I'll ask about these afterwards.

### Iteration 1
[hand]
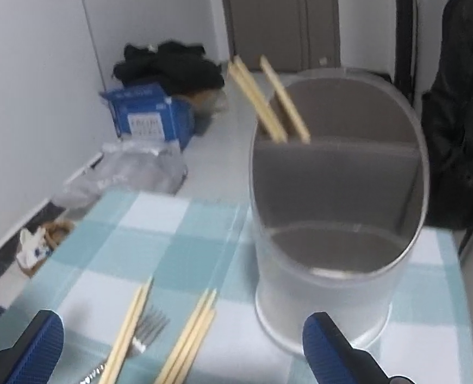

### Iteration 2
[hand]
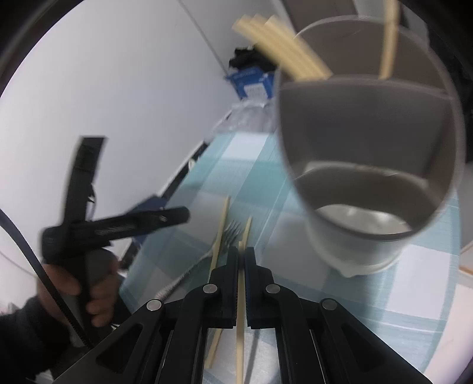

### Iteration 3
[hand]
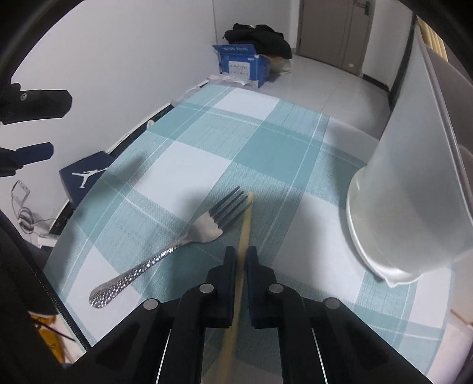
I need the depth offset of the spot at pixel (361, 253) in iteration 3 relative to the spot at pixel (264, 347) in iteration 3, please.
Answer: About 2.1cm.
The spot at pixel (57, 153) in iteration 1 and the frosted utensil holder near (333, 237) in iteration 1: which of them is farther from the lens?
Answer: The spot at pixel (57, 153) in iteration 1.
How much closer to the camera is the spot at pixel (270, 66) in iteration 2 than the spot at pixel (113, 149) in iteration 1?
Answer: 38.2cm.
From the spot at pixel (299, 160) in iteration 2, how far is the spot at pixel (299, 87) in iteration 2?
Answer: About 4.3cm.
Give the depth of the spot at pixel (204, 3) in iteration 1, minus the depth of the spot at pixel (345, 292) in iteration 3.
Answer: 204.8cm.
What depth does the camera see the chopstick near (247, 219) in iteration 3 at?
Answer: About 13.1cm.
